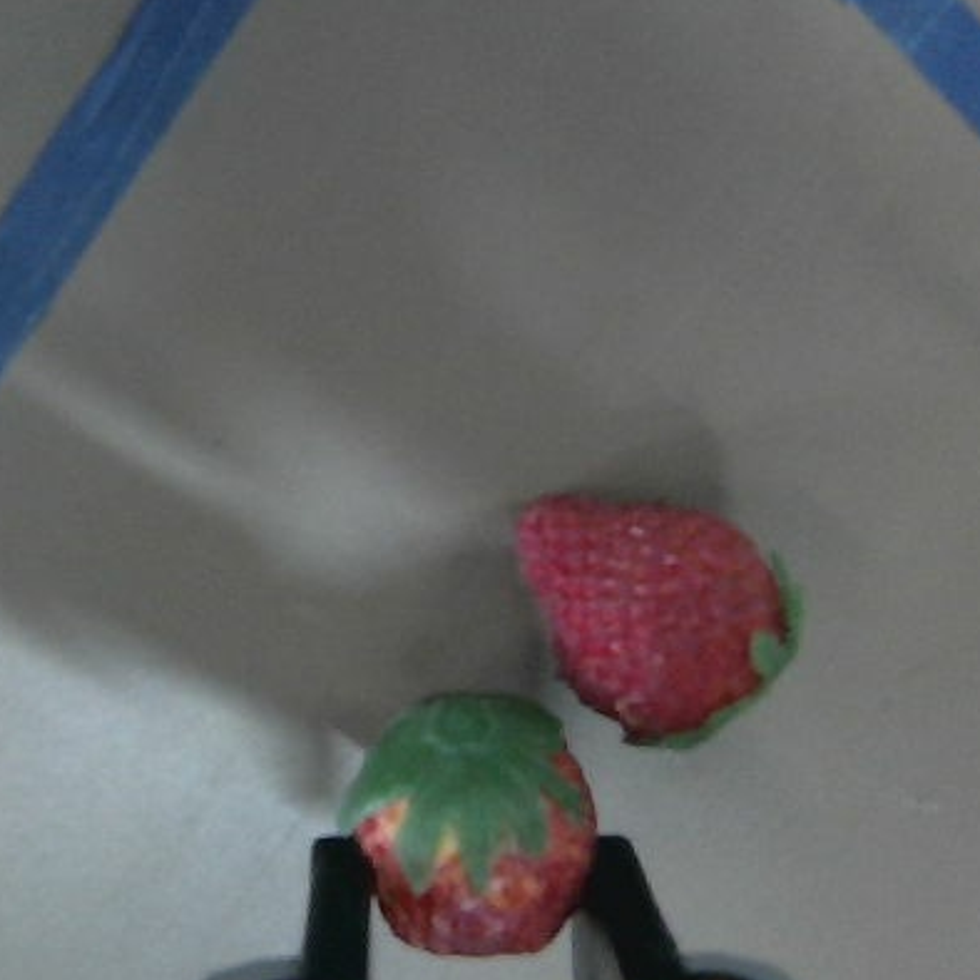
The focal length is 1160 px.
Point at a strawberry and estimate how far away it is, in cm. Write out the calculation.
Position in the image: (471, 814)
Endpoints: (419, 704), (531, 951)
Size in the image = √((531 − 419)² + (951 − 704)²) = 271 px
Actual size ≈ 3.3 cm
Depth = focal length × actual size / size in the image = 1160 × 3.3 / 271 = 14.1 cm
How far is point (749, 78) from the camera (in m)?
0.146
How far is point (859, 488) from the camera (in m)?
0.168
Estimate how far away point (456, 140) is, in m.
0.142
